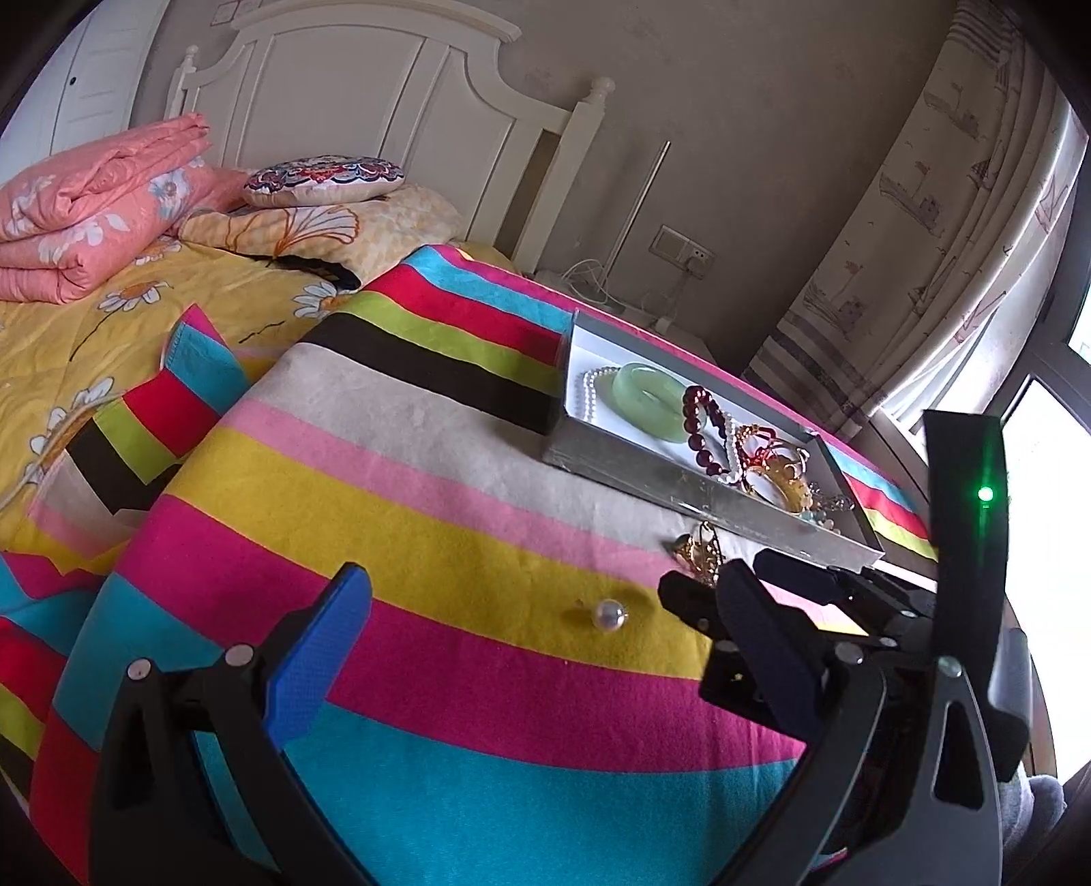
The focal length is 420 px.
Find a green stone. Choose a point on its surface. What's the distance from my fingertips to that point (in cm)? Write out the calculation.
Where the fingertips would meet: at (542, 558), depth: about 13.1 cm
Green stone: at (646, 410), depth: about 28.2 cm
Forward = object depth - fingertip depth = 28.2 - 13.1 = 15.1 cm
Right of the fingertips: about 7.1 cm
Down from the fingertips: about -6.1 cm
Total distance = sqrt(forward^2 + right^2 + down^2) = sqrt(15.1^2 + 7.1^2 + (-6.1)^2) = 17.8 cm
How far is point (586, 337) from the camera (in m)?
0.35
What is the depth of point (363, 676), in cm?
11.3
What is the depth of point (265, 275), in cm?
58.0
